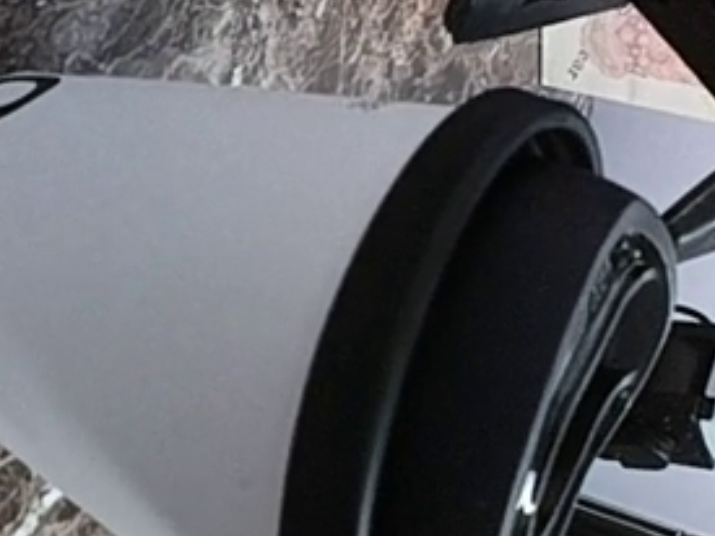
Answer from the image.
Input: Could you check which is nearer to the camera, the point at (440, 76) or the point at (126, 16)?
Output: The point at (126, 16), I think.
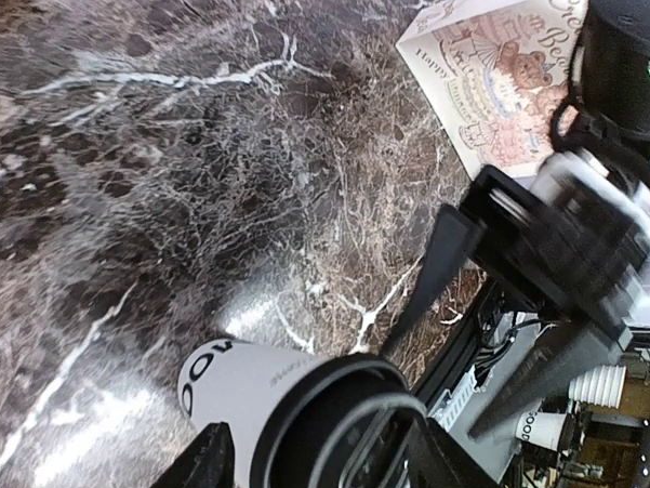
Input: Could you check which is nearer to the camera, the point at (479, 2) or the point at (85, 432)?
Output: The point at (85, 432), I think.
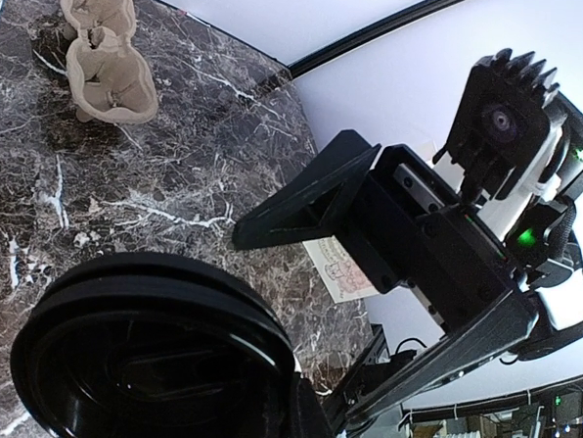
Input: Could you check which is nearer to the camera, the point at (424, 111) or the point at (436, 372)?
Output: The point at (436, 372), I think.
